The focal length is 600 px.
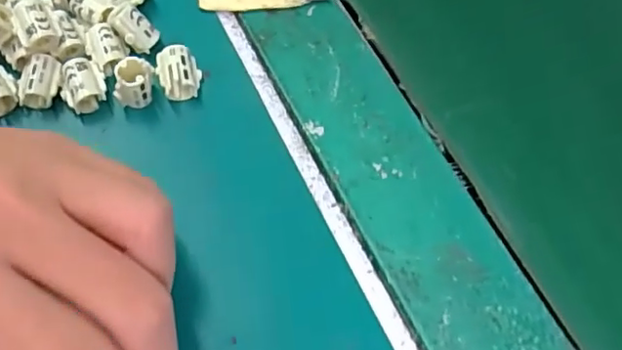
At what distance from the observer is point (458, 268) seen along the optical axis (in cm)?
25.1

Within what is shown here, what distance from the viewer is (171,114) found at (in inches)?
10.51

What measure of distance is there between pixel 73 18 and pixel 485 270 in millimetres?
210

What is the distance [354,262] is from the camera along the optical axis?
249mm

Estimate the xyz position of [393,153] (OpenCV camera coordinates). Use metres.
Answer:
(0.034, -0.010, 0.266)

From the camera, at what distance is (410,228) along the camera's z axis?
254 millimetres

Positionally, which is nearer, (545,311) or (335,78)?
(545,311)

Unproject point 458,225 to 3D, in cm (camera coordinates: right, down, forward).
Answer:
(5.8, 2.0, 25.8)

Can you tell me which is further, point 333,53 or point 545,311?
point 333,53

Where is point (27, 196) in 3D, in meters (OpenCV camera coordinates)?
(-0.081, 0.007, 0.165)

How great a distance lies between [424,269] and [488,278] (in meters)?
0.024

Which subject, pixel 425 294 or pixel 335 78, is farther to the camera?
pixel 335 78

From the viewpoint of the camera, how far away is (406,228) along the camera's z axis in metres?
0.253

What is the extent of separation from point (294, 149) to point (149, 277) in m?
0.106

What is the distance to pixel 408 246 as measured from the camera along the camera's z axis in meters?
0.250

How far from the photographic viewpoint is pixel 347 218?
0.255 m

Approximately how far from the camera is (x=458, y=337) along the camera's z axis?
9.42 inches

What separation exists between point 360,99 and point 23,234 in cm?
16.2

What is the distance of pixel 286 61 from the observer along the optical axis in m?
0.279

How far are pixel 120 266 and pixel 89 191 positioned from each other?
0.083 ft
